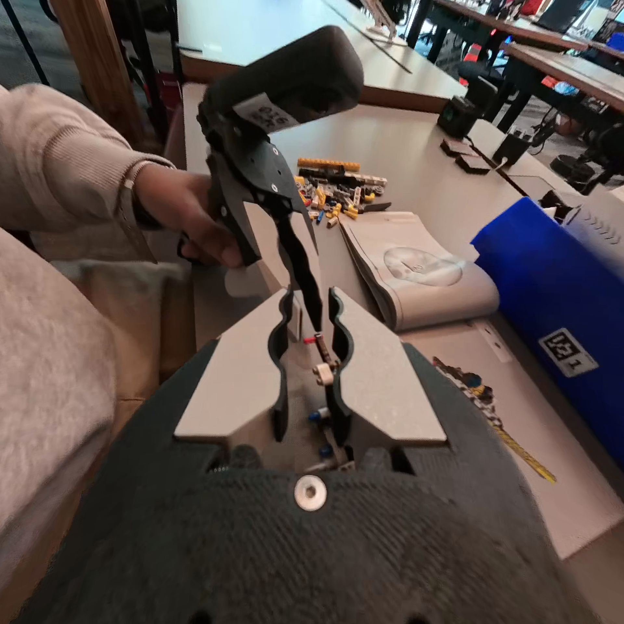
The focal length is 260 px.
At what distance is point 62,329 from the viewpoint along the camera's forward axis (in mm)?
160

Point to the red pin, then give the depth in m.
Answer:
(308,340), 0.203 m

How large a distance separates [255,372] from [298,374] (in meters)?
0.143

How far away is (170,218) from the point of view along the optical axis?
21.2 cm

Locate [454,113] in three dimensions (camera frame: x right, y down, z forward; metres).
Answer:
(0.313, -0.436, 0.576)

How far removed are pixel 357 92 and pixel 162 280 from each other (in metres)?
0.250

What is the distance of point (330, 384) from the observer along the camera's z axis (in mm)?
183

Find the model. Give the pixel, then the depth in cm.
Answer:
(324,371), 18.3 cm

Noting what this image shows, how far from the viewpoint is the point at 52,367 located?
14.6 cm

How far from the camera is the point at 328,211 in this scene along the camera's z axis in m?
0.349

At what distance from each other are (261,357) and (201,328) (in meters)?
0.159

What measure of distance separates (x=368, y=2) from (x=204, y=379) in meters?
1.306

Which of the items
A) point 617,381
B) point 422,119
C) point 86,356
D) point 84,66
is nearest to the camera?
point 86,356

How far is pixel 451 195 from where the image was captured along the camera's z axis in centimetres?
44.1

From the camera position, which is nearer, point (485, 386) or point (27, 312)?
point (27, 312)

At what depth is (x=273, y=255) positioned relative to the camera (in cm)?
18.1

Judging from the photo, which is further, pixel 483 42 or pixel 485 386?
pixel 483 42

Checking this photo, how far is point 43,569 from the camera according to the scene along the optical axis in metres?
0.142

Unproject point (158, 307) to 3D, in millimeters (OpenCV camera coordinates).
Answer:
(-151, -4, 258)
